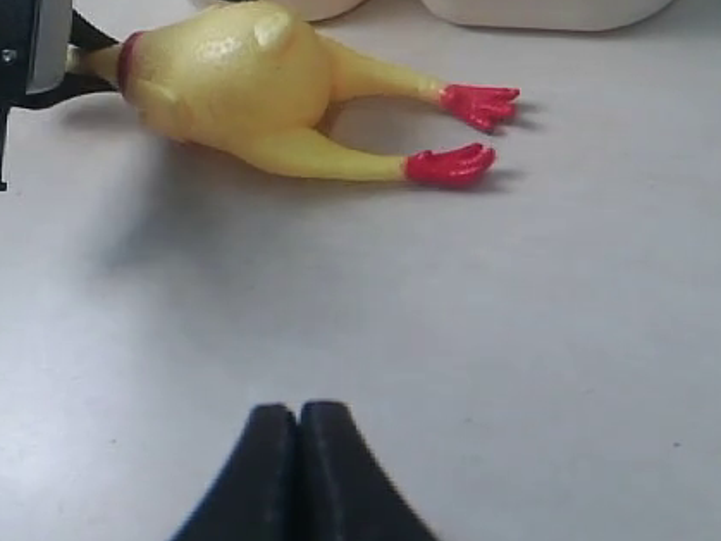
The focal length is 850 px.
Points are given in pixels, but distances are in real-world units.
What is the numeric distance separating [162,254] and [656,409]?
10.80 inches

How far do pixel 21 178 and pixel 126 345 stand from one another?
0.186 m

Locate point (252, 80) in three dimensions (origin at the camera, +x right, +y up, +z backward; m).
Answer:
(-0.059, 0.104, -0.456)

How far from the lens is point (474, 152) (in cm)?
43.7

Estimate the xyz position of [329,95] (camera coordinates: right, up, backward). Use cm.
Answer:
(-1.7, 9.7, -46.9)

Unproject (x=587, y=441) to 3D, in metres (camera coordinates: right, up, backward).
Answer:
(0.091, -0.068, -0.353)

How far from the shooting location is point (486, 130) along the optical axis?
459 mm

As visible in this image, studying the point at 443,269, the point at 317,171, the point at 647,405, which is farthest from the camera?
the point at 317,171

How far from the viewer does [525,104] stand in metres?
0.464

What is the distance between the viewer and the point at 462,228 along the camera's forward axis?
0.431m

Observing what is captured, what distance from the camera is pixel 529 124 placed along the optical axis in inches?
17.91

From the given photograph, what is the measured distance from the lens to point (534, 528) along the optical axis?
34.0cm

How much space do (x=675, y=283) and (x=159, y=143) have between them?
324 millimetres

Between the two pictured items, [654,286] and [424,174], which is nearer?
[654,286]

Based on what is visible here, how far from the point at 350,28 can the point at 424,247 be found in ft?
0.622

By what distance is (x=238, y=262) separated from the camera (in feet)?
1.519

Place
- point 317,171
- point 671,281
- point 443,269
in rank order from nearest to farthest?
point 671,281
point 443,269
point 317,171

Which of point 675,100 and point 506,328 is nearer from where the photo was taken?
point 506,328

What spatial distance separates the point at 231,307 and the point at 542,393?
6.60 inches

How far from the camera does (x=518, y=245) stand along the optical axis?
41.5 centimetres

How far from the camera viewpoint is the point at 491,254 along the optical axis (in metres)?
0.417

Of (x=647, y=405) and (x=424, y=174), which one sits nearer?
(x=647, y=405)

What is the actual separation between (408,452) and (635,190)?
0.540 ft
